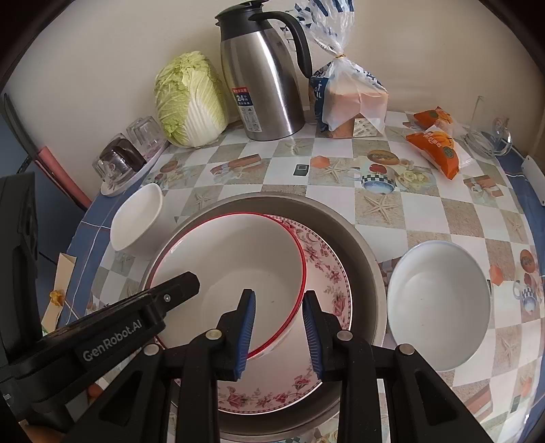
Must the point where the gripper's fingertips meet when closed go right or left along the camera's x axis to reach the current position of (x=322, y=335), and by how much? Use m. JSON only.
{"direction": "right", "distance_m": 0.018}

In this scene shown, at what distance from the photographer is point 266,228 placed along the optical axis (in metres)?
0.15

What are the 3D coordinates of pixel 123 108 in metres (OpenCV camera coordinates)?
(-0.501, -0.433, 0.443)

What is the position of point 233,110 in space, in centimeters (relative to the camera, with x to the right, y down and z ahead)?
(-9.4, -28.8, 39.4)

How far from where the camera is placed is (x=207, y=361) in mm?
62

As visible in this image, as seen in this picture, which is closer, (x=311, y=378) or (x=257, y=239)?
(x=311, y=378)

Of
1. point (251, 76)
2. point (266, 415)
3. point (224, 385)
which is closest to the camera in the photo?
point (266, 415)

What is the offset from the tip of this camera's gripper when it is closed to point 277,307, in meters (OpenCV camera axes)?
(0.000, 0.014, 0.025)

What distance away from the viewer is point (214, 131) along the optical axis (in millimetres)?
367

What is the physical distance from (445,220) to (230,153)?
0.37m

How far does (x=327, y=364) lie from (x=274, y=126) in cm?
36.7

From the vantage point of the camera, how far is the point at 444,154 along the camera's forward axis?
0.22 m

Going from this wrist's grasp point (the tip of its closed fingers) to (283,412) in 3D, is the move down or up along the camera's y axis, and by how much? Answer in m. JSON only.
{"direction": "down", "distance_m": 0.082}

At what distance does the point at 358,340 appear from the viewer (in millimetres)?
73

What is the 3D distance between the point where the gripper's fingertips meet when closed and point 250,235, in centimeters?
5.4

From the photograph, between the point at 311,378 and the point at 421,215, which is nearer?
the point at 311,378

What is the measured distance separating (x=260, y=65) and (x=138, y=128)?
15.18 inches

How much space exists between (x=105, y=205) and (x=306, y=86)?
56.6cm

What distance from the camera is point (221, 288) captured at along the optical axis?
0.595 feet

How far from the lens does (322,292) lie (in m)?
0.17

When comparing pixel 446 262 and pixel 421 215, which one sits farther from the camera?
pixel 421 215

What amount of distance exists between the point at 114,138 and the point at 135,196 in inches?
16.63

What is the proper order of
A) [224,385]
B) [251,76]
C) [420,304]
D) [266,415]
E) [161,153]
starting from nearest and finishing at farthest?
1. [266,415]
2. [224,385]
3. [420,304]
4. [251,76]
5. [161,153]

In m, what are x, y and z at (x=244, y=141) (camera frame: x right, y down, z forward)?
(-0.063, -0.197, 0.380)

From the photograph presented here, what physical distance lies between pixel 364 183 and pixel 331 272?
159mm

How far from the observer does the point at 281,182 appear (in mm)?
292

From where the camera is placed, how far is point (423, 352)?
13.9cm
